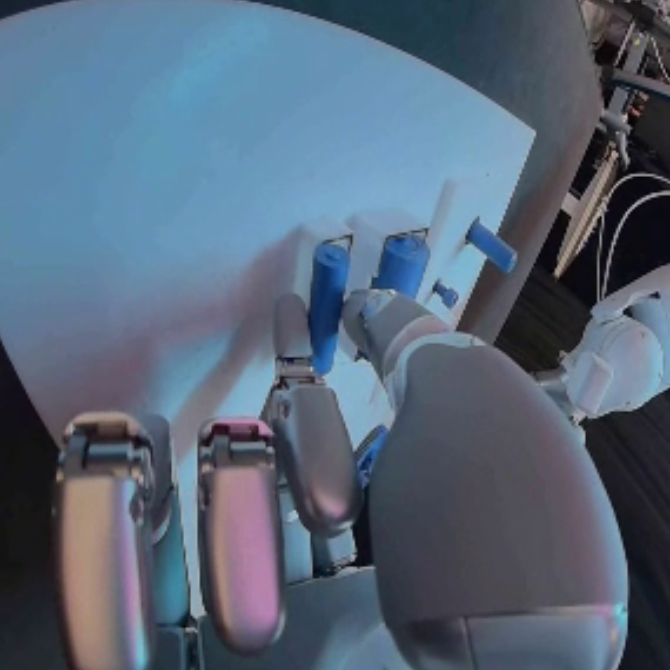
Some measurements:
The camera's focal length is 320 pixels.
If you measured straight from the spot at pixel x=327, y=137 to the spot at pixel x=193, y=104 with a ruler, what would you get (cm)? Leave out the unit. 5.4
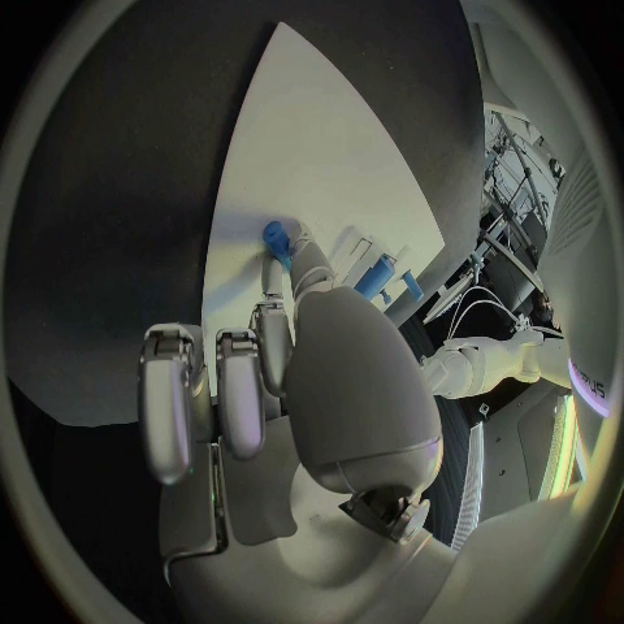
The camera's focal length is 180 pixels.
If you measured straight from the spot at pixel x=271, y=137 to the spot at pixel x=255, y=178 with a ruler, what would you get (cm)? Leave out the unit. 2.0
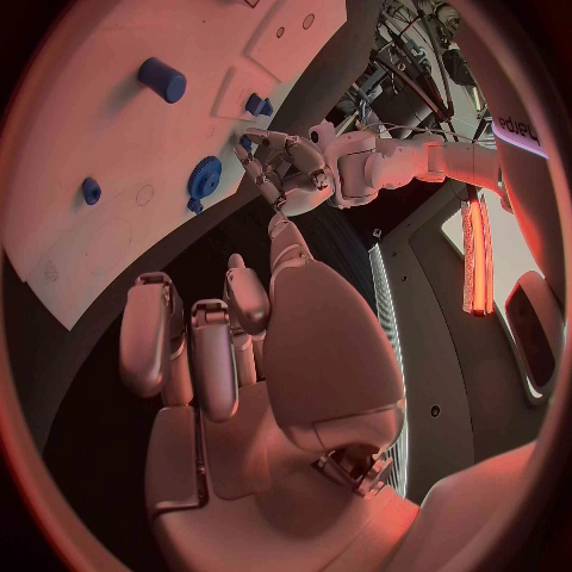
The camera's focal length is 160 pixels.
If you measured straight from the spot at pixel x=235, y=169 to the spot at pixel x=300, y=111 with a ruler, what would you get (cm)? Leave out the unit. 22.8
